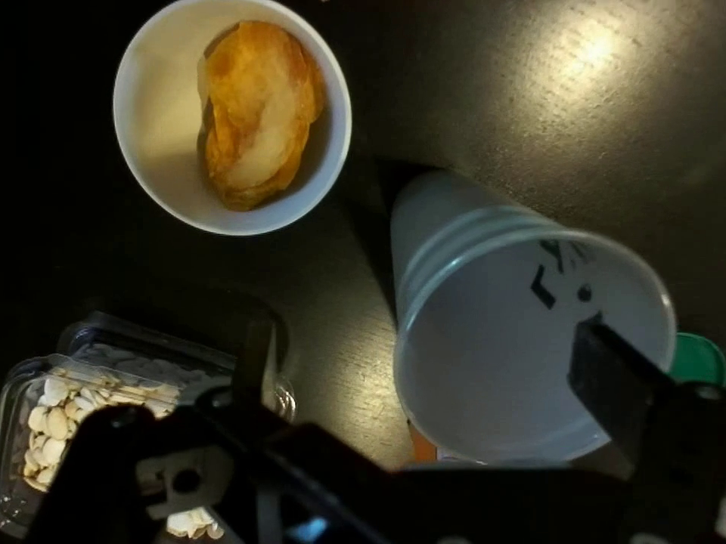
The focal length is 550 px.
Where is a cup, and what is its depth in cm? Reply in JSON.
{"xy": [158, 100], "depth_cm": 29.2}
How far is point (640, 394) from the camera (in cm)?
12.7
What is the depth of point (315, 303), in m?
0.379
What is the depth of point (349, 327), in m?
0.386
